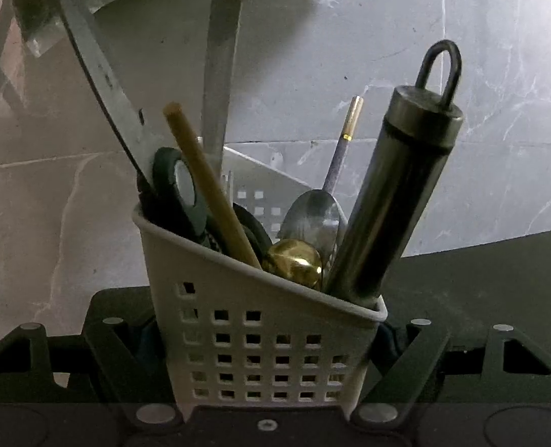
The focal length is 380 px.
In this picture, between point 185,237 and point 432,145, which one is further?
point 185,237

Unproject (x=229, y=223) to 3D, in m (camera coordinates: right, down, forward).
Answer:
(-0.013, 0.000, 0.112)

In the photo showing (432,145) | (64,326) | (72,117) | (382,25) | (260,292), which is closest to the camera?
(432,145)

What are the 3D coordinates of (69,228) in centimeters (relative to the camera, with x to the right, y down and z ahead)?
(-19.7, 0.6, 32.7)

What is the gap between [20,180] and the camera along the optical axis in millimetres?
296

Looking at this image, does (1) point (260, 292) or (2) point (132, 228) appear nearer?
(1) point (260, 292)

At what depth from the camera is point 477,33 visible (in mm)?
341

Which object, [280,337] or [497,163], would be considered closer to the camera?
[280,337]

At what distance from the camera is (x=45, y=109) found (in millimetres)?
279

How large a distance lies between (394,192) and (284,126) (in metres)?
0.27

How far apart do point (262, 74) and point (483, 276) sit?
1.061 ft

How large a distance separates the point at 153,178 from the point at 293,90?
25.1cm

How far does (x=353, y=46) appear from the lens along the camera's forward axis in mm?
321

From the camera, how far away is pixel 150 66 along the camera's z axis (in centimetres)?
28.9

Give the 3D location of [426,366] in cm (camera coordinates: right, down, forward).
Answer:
(3.3, 3.2, 7.5)

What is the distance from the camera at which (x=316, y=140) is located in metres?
0.35

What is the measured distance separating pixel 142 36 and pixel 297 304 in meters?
0.27

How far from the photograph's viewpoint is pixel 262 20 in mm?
295

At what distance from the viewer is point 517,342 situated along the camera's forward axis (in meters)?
0.08

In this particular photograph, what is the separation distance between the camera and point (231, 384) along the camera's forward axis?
0.12 m

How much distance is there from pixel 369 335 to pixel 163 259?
0.07 metres

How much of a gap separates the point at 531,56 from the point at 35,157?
1.875 ft

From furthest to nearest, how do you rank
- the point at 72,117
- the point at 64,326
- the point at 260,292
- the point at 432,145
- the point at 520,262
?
the point at 520,262 > the point at 64,326 > the point at 72,117 > the point at 260,292 > the point at 432,145
